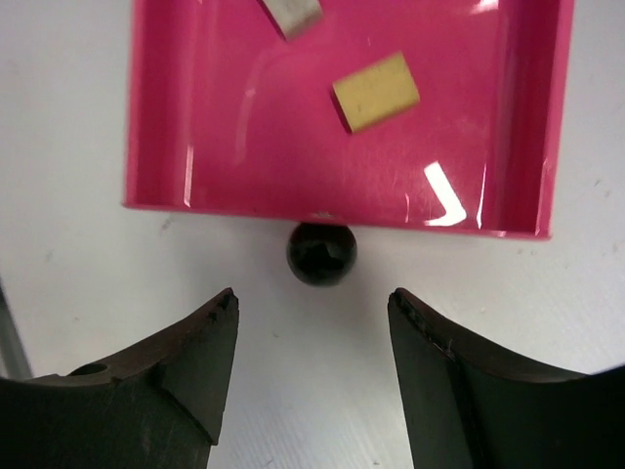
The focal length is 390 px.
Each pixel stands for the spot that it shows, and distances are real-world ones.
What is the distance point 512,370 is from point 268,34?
0.170 meters

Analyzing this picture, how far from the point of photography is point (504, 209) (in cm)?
16.6

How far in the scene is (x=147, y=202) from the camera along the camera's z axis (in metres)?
0.163

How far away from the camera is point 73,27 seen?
273 millimetres

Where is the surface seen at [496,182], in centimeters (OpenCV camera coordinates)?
(7.9, -2.4, 16.8)

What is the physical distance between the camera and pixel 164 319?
226 millimetres

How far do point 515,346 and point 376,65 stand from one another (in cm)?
15.7

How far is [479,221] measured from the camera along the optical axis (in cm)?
17.3

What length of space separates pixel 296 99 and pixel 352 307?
0.371 ft

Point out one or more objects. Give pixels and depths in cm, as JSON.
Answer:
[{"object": "tan block", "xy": [376, 91], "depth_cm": 16.3}]

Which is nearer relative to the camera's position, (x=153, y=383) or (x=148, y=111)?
(x=153, y=383)

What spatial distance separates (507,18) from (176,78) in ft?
0.484

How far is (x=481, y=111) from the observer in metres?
0.167

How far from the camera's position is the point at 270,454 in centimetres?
20.6

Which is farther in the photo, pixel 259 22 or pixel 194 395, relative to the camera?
pixel 259 22

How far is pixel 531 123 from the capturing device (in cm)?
15.1

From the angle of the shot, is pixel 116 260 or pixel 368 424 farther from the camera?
pixel 116 260

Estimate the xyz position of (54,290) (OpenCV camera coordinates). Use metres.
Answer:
(-0.165, 0.034, 0.238)
